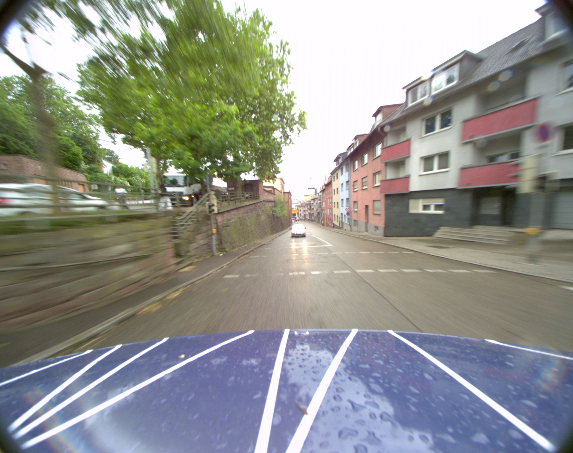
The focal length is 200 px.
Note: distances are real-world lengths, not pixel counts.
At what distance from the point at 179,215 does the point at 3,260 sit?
867cm

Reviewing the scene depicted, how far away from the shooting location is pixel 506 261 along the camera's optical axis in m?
7.20

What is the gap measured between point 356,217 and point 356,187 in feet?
13.2

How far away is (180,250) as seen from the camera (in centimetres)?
801

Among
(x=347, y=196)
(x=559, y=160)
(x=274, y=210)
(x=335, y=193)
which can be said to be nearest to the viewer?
(x=559, y=160)

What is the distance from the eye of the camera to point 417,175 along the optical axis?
14785 mm

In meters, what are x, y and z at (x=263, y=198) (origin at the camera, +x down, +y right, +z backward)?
(-4.23, -3.38, -27.87)

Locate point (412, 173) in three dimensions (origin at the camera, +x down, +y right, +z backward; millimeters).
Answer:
(-4160, 9366, -15131)

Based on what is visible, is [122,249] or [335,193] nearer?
[122,249]

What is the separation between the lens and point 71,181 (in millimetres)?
29877

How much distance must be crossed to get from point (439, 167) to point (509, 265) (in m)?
9.24

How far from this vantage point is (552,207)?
31.5 feet

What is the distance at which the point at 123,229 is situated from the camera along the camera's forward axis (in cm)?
472

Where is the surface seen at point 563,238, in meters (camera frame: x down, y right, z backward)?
(0.42, 12.12, -8.84)

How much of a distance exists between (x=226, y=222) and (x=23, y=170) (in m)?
27.2

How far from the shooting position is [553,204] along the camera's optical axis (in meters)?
9.48

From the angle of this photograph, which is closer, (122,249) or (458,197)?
(122,249)

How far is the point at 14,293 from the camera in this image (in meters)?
2.98

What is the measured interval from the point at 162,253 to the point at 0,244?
2938 mm

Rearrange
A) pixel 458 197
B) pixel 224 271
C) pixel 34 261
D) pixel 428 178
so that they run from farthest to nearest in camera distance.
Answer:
pixel 428 178, pixel 458 197, pixel 224 271, pixel 34 261

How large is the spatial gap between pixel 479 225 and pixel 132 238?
57.7 feet

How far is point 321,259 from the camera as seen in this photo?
8.99 metres

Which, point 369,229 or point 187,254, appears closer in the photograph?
point 187,254
